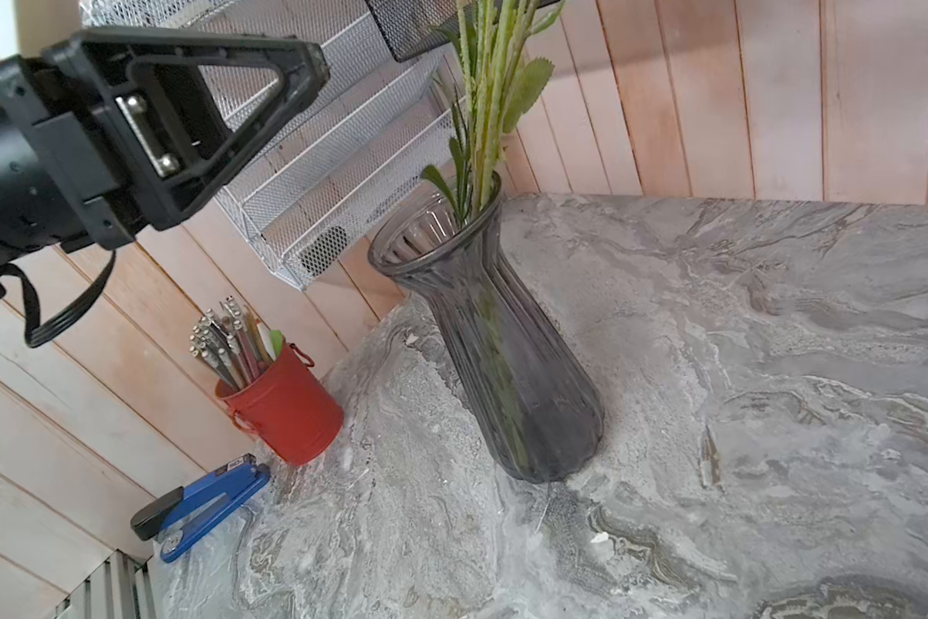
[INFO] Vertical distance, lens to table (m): 0.329
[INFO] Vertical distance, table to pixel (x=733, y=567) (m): 0.000
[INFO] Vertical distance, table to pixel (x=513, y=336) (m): 0.130
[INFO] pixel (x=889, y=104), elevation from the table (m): 0.077
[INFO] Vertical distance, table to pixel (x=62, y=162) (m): 0.340
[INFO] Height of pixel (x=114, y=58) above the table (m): 0.354
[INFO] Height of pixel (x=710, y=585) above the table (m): 0.000
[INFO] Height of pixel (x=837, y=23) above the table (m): 0.140
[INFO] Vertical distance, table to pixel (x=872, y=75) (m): 0.100
